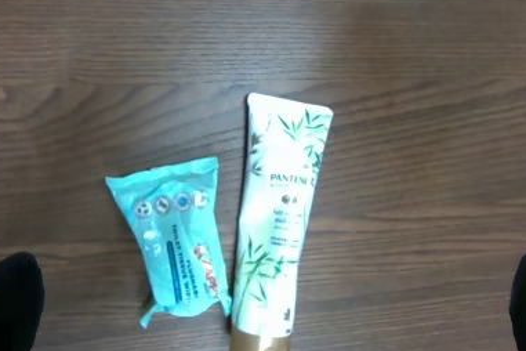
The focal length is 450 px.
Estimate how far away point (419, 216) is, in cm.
41.7
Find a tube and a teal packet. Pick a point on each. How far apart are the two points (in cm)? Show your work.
Tube: pixel (287, 123), depth ≈ 37.2 cm
Teal packet: pixel (164, 195), depth ≈ 34.8 cm
Offset in the image plane ≈ 11.1 cm
Depth offset = 37.2 - 34.8 = 2.4 cm
Total distance = √(offset in the image plane² + depth offset²) = √(11.1² + 2.4²) = 11.4 cm
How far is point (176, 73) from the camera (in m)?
0.38
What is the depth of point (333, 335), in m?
0.40
